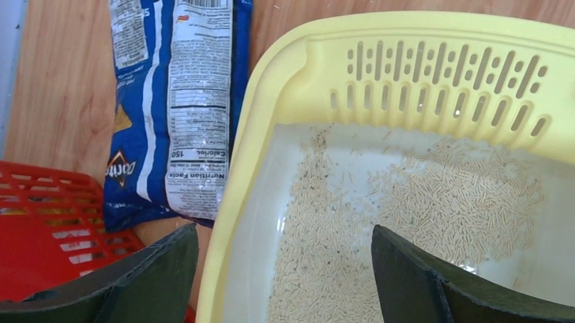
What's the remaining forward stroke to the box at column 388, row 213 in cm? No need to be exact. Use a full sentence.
Measured along the approach axis, the fingertips are short of the box at column 388, row 213 by 11 cm.
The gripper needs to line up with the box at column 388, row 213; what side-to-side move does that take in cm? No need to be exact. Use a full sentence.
To line the gripper up with the box at column 388, row 213, it needs to move 10 cm right.
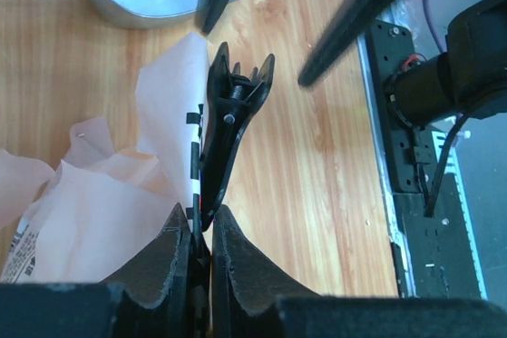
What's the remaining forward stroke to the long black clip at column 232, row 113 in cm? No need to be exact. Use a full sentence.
Measured along the approach axis, the fingertips are short of the long black clip at column 232, row 113 by 2 cm.
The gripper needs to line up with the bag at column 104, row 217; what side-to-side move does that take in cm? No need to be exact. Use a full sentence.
To line the gripper up with the bag at column 104, row 217, it needs to move 4 cm left.
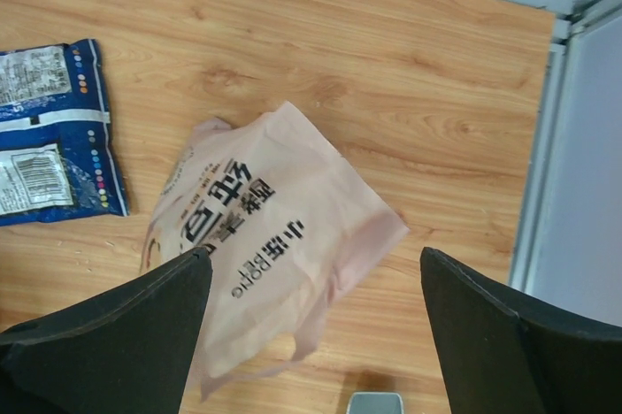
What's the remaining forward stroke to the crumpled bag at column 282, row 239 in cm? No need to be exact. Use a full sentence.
Measured along the approach axis, the fingertips are short of the crumpled bag by 7 cm.
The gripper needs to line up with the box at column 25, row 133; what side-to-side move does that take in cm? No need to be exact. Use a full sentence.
To line the gripper up with the box, it needs to move 27 cm left.
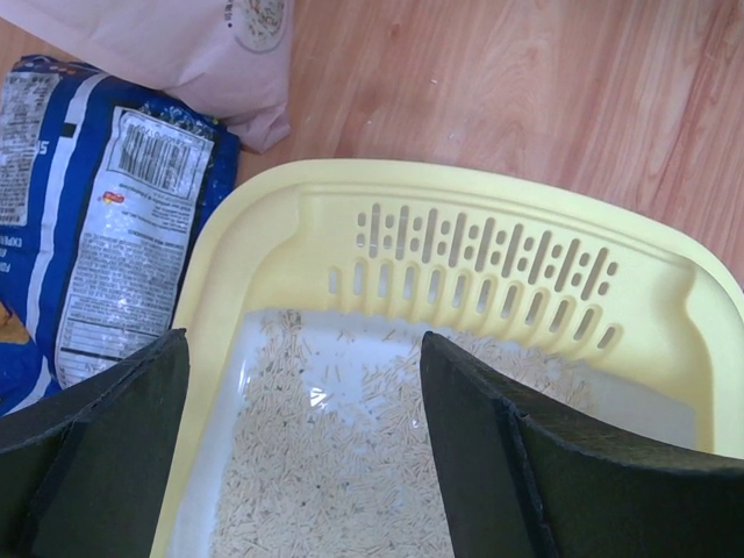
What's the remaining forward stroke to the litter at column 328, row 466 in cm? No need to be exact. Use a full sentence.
Measured along the approach axis, the fingertips are short of the litter at column 328, row 466 by 3 cm.
